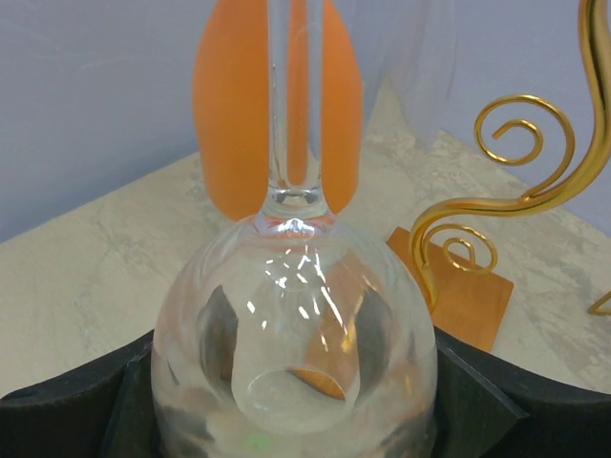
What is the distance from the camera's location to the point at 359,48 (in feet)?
1.975

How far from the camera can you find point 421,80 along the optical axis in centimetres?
54.9

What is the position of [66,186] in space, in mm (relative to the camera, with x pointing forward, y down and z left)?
(440, -45, 257)

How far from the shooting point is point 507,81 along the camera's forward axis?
464mm

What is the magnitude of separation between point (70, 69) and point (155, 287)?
0.710ft

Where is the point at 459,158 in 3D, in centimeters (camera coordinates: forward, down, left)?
(52.2, -8.8, -19.4)

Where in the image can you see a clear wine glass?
(291, 286)

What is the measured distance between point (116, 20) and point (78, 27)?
3.5 centimetres

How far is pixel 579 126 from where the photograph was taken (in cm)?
43.0

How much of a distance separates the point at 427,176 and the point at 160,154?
32.0 cm

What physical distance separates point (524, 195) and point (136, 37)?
1.243 ft

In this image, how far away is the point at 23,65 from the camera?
0.352 meters

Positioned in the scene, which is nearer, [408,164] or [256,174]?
[256,174]

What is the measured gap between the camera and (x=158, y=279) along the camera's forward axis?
38.6 cm

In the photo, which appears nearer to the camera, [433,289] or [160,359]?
[160,359]

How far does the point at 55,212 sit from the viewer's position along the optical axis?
446 millimetres

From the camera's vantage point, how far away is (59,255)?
1.299 ft

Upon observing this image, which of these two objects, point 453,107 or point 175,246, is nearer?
point 175,246
